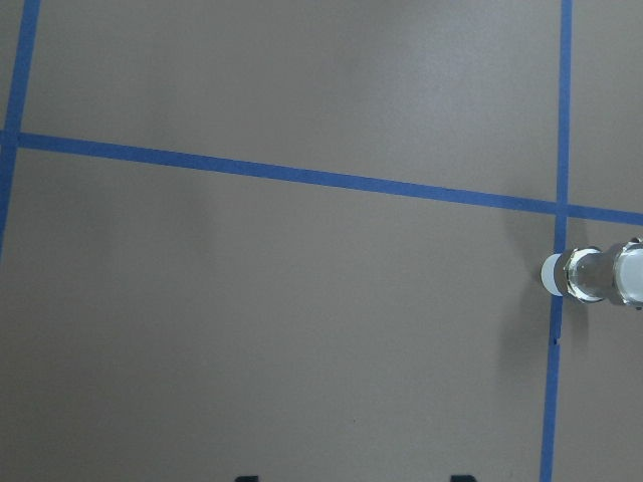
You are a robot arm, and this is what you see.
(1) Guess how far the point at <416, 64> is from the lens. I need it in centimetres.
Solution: 35.7
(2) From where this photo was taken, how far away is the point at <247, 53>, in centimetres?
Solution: 33.6
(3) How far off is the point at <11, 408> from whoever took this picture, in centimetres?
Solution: 29.8
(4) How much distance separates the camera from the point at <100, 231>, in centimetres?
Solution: 31.3
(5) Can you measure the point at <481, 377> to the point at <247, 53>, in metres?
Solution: 0.294
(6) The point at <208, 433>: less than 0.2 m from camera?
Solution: no
